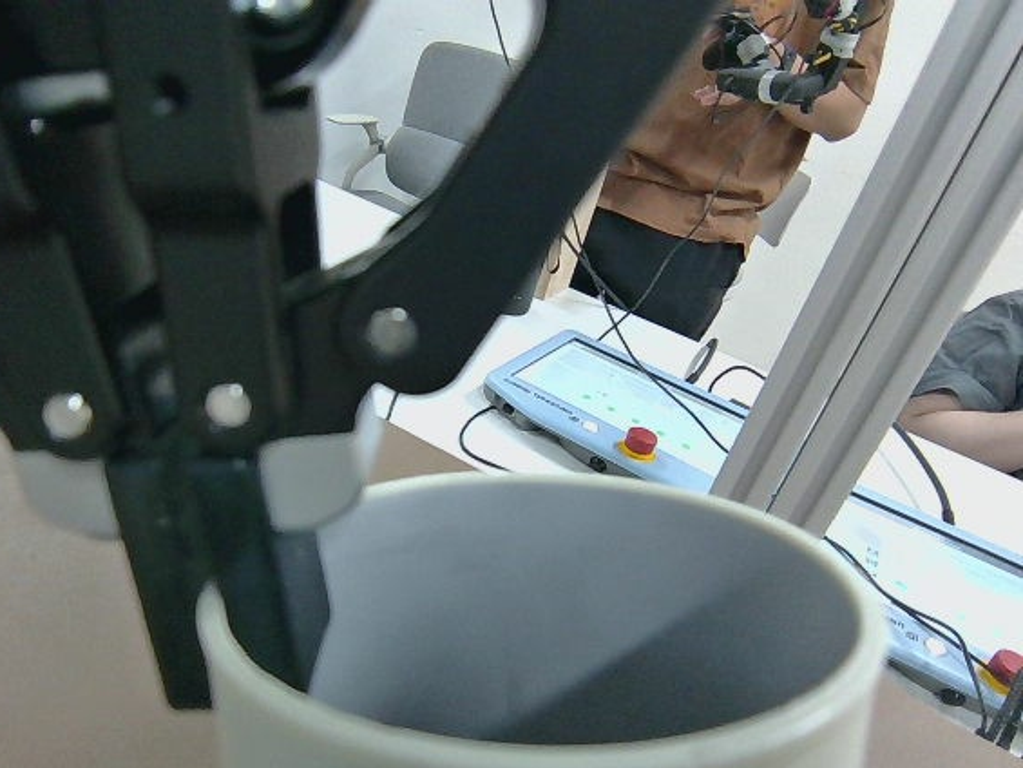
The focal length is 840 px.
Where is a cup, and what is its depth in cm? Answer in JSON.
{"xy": [578, 671], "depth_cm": 14.8}
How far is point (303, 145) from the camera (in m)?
0.088
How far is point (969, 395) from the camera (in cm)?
115.7
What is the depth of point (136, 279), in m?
0.091
